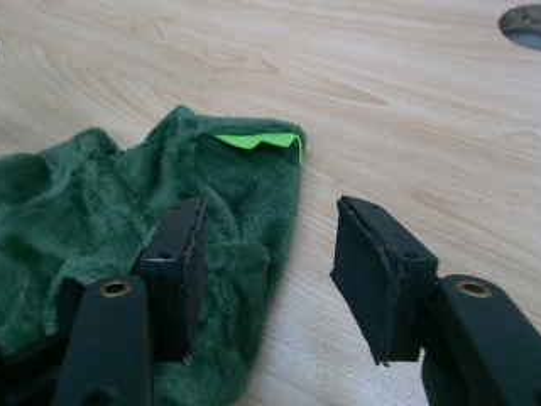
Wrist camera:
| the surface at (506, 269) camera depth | 16.1 centimetres |
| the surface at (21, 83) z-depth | 25.4 centimetres |
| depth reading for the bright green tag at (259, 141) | 17.8 centimetres |
